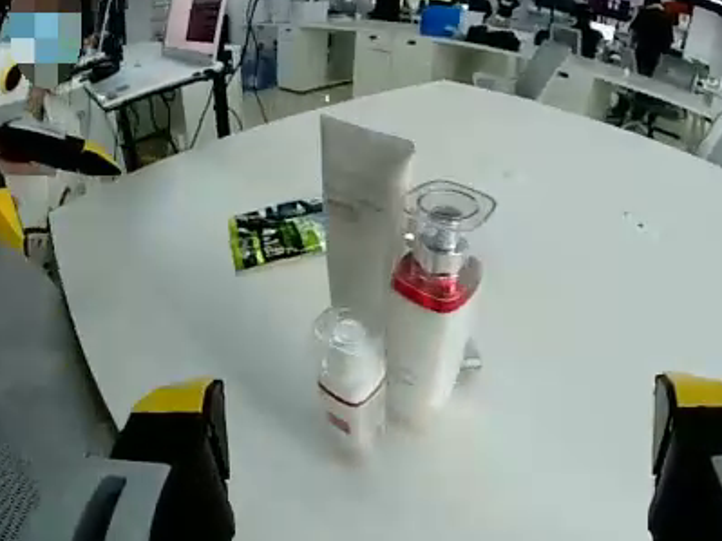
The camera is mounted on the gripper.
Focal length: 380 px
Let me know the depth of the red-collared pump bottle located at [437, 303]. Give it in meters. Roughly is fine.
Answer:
0.18 m.
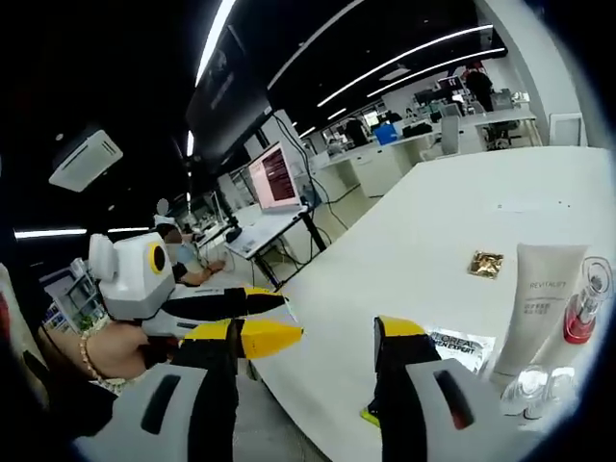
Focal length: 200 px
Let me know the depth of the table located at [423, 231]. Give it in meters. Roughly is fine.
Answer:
0.45 m.
